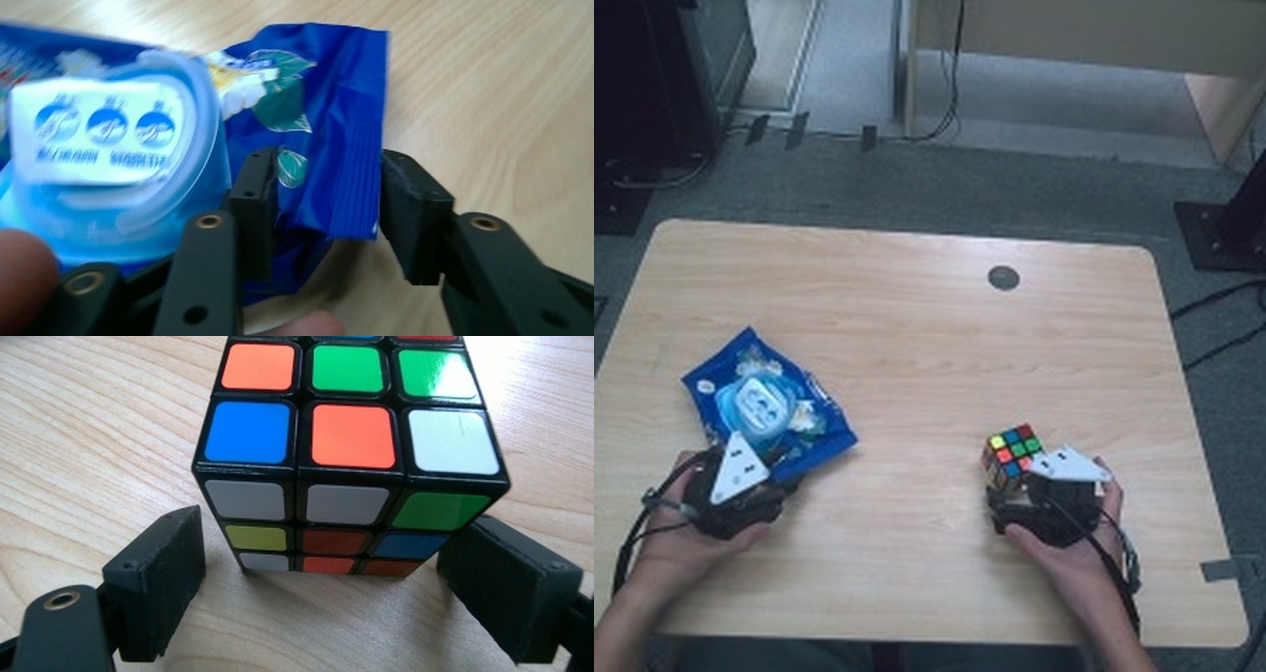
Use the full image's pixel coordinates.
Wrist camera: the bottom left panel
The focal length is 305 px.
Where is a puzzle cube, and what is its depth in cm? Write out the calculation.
Pixel: (346, 455)
Opposite edges: (195, 456), (500, 456)
Size in the image = 500 − 195 = 305 px
True size ≈ 5.0 cm
Distance from the camera = focal length × true size ÷ size in the image = 305 × 5.0 ÷ 305 = 5.0 cm
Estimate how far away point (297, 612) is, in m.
0.096
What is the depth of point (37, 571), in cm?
10.3
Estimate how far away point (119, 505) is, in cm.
11.5
